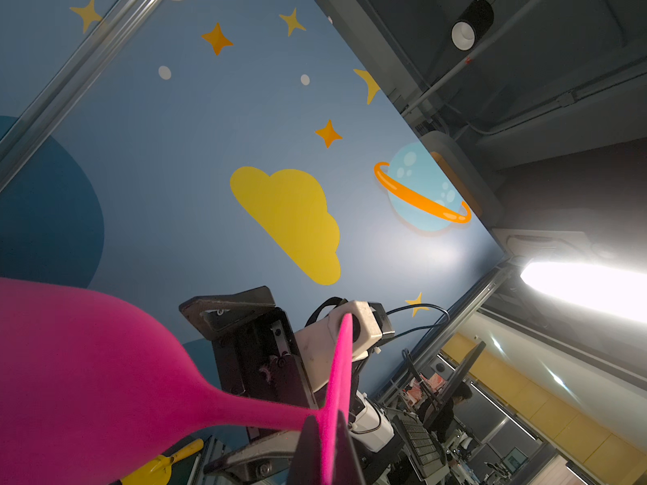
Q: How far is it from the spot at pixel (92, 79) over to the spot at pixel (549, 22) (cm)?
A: 304.5 cm
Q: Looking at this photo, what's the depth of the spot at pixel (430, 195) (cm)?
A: 75.1 cm
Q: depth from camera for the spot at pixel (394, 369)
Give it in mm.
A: 772 mm
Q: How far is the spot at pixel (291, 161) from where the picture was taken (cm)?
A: 68.1 cm
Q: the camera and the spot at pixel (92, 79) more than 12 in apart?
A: Yes
